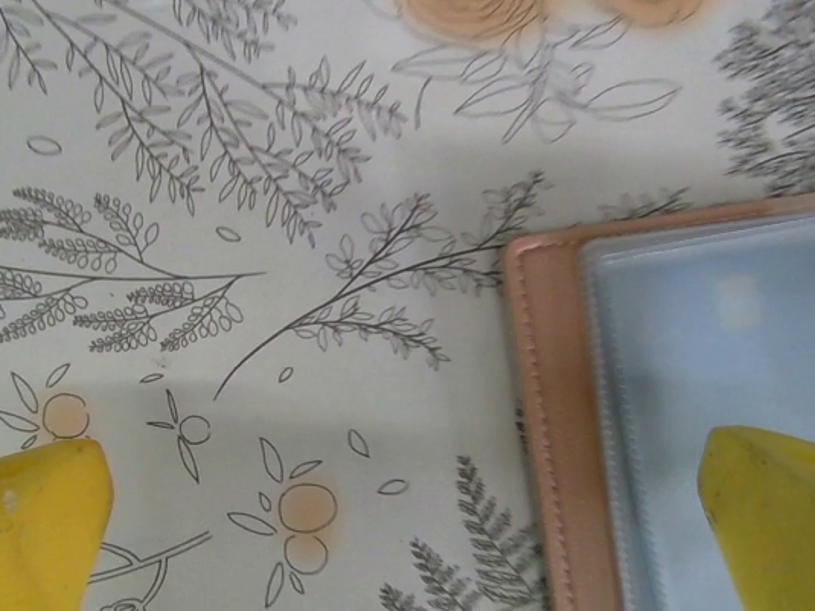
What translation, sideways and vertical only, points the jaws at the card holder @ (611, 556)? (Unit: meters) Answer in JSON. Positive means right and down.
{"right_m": 0.046, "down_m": 0.046}
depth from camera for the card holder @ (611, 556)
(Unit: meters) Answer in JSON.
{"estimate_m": 0.129}
